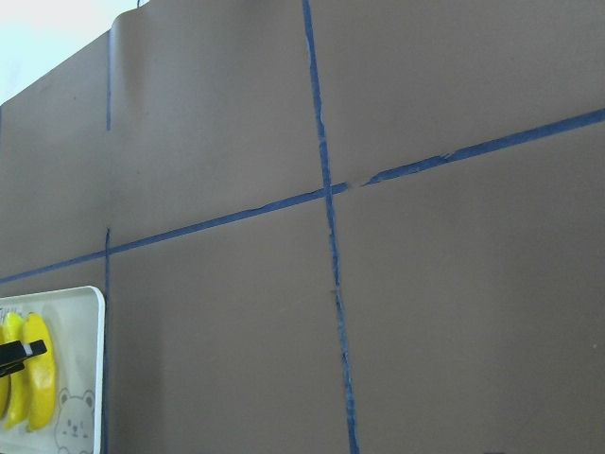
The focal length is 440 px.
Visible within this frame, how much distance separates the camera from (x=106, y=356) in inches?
25.56

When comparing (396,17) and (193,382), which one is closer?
(396,17)

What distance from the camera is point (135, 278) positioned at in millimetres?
637

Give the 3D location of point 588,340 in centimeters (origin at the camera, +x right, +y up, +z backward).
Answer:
(21.9, -8.9, -33.5)

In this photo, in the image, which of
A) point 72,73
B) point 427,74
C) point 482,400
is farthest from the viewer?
point 72,73

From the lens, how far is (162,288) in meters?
0.60

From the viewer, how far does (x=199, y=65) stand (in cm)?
62.5

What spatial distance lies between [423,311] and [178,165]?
396 mm

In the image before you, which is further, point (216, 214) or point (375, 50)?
point (216, 214)

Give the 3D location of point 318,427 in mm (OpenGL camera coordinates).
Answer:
(15, -207, -446)

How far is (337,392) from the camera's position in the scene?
440 millimetres

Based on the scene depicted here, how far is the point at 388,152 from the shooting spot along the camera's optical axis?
0.45 m

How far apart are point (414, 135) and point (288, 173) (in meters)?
0.15

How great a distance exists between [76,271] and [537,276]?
67.6 centimetres

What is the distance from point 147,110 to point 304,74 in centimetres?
29.0

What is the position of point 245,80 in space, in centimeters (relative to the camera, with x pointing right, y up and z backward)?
(-7.6, 18.9, -57.2)

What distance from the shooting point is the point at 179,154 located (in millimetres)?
623

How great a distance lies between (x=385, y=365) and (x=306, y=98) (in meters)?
0.31

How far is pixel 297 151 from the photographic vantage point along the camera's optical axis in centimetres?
51.0

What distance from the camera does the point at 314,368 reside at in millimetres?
458

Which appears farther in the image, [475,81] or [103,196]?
[103,196]

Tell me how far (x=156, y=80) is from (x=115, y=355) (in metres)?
0.42

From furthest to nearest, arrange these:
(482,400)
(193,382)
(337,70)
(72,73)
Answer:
1. (72,73)
2. (193,382)
3. (337,70)
4. (482,400)
